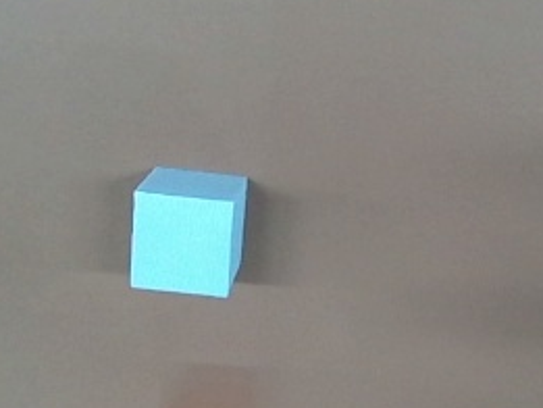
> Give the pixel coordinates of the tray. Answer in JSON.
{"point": null}
